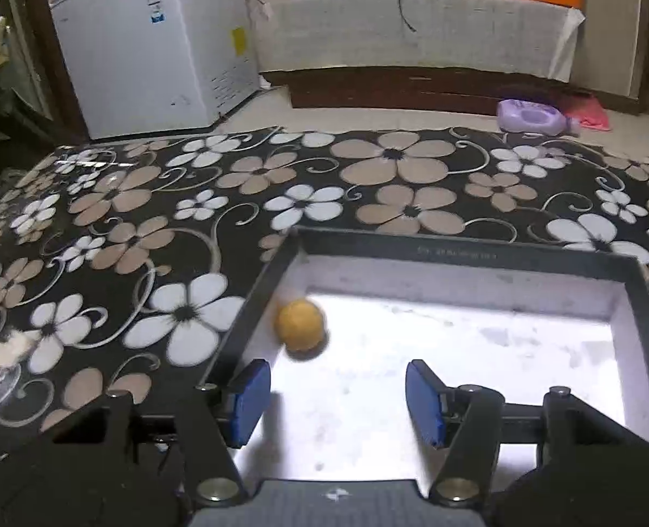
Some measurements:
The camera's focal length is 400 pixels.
Q1. For this image, determine the depth of pixel (53, 269).
A1. About 0.28 meters

Q2. please estimate depth for pixel (239, 60)
A2. About 1.77 meters

Q3. depth from camera for pixel (473, 408)
A3. About 0.09 meters

Q4. Pixel (121, 177) vs pixel (331, 65): is the first one farther from the camera?
A4. No

Q5. Say which is more distant from the camera: pixel (385, 12) or pixel (294, 55).
A5. Pixel (294, 55)

Q6. What's the distance between pixel (385, 12) and pixel (331, 65)?
A6. About 0.33 meters

